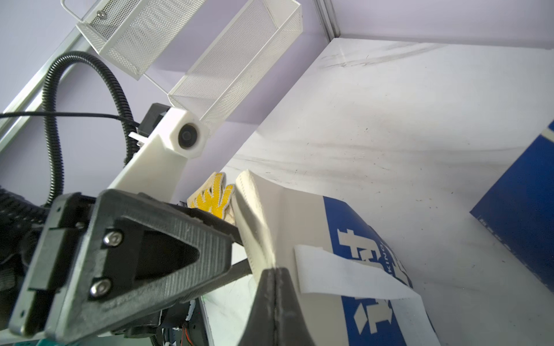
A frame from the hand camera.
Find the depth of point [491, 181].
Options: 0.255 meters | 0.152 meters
0.255 meters
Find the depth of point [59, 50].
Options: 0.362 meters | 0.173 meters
0.362 meters
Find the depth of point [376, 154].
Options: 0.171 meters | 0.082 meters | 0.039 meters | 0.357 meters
0.357 meters
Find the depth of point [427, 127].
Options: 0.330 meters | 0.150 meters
0.330 meters
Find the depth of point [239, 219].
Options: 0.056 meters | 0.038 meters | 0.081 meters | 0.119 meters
0.119 meters
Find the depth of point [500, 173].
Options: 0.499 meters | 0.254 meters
0.254 meters
